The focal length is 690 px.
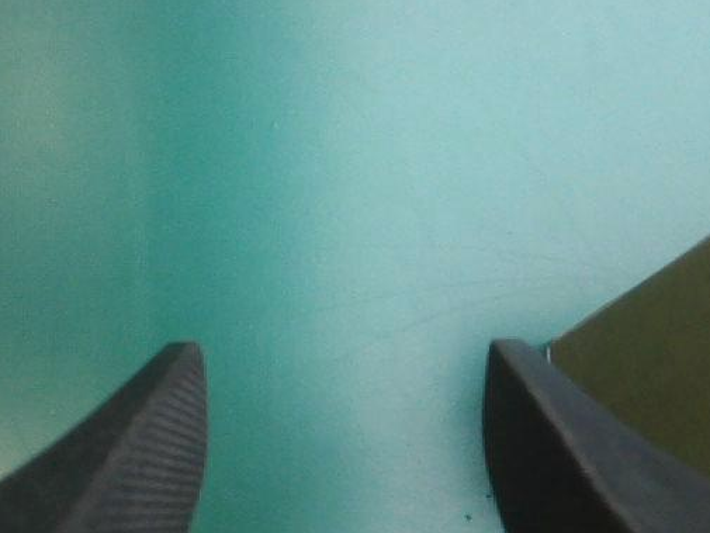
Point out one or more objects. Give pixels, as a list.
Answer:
- board [700, 370]

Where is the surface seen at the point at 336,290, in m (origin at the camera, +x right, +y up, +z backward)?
(-0.010, -0.012, -0.363)

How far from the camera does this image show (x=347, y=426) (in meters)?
0.350

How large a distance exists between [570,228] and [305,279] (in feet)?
0.478

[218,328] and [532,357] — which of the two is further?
[218,328]

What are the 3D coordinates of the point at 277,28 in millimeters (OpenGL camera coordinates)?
(-45, 137, -391)

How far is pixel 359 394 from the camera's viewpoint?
35.3 cm

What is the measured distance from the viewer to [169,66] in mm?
381

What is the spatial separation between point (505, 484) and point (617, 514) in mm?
41

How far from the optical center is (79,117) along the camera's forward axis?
370mm

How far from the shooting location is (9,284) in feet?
1.149

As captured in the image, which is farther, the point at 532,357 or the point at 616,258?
the point at 616,258

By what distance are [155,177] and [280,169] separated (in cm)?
6.7

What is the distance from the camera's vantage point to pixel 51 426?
339mm

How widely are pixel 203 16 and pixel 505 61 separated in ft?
0.579

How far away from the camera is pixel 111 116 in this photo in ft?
1.221

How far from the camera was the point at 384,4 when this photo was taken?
1.310ft

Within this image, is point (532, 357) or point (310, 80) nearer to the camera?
point (532, 357)
